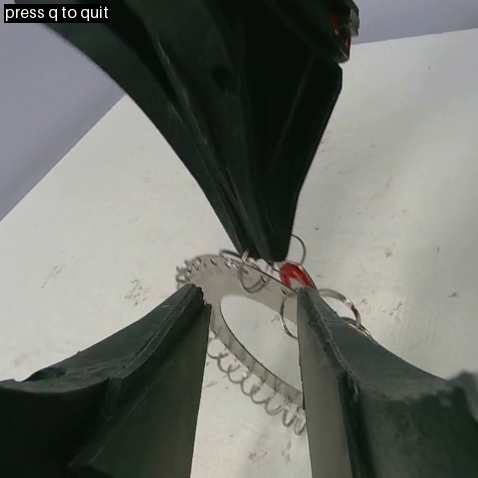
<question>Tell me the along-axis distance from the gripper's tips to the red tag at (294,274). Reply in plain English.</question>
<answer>Along the tool axis, the red tag at (294,274) sits beyond the tool tip by 2.3 cm.</answer>
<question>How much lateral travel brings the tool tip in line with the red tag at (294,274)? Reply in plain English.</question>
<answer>The lateral offset of the red tag at (294,274) from the gripper fingertips is 1.8 cm right.</answer>
